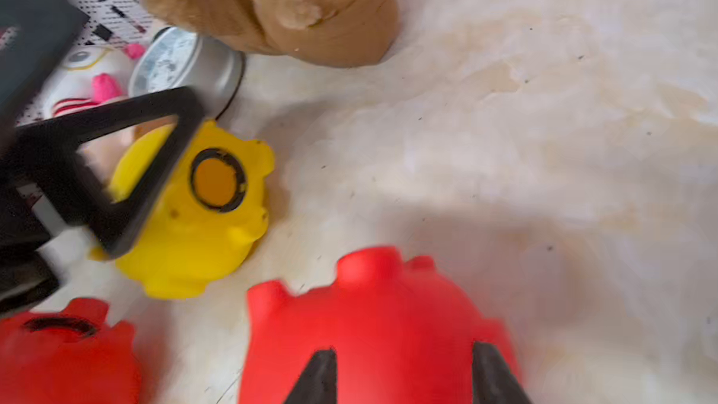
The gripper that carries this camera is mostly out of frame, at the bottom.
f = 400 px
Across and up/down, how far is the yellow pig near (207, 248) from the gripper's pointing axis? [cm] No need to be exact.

It's 13cm to the left and 9cm down.

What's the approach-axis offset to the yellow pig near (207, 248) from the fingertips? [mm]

Roughly 154mm.

